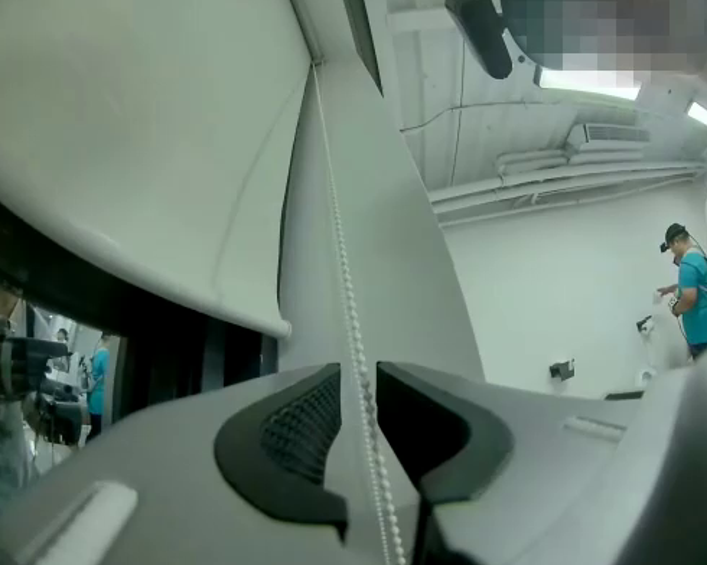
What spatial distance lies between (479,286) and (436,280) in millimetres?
1853

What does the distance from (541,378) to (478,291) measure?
93.3 centimetres

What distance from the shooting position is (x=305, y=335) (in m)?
0.263

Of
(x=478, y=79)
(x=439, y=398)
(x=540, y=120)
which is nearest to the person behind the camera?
(x=439, y=398)

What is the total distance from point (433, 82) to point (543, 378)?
2.419 metres

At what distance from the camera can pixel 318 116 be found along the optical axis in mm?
474

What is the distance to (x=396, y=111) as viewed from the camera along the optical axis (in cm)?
110.2

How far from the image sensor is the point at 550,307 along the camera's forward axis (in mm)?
1555

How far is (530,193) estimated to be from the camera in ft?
5.209

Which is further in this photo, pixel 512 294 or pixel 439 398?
pixel 512 294

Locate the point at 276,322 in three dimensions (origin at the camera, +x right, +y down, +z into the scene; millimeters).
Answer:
(-88, 46, 241)

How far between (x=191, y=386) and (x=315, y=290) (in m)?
0.179

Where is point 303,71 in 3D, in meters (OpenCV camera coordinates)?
(-0.180, -0.727, 0.546)

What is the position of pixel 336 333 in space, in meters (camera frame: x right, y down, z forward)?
(-0.020, 0.060, 0.254)

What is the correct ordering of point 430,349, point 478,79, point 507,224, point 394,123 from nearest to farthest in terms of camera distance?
point 430,349, point 394,123, point 478,79, point 507,224

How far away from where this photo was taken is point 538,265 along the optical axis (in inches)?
66.46

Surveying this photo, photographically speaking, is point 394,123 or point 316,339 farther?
point 394,123

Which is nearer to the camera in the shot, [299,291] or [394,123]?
[299,291]

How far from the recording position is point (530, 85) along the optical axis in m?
0.957

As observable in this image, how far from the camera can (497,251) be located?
6.021ft

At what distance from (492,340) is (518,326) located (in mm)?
278

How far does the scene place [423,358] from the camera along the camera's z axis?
0.217m

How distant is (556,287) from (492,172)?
1292 mm
